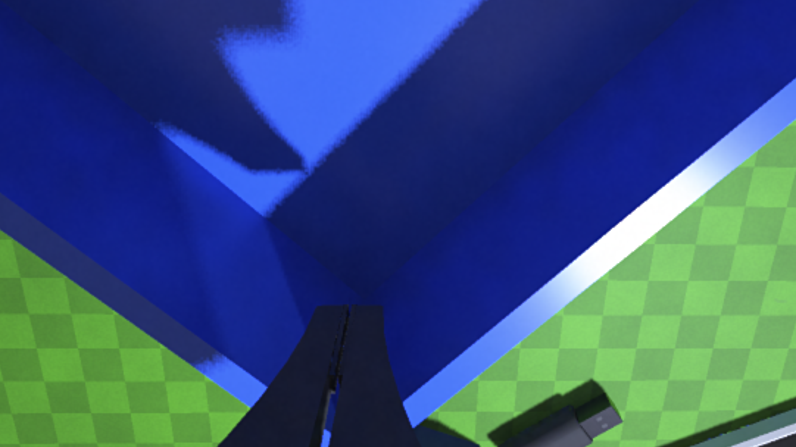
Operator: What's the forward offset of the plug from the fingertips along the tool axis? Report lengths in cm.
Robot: 3.7
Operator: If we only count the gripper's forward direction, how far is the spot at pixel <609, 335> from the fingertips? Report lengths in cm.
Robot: 4.6
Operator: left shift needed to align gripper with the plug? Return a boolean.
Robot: false
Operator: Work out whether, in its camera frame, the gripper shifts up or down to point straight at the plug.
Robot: down
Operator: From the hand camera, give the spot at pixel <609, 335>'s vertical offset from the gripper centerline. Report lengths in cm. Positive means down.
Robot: 4.0
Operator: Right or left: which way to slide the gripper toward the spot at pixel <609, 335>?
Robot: right
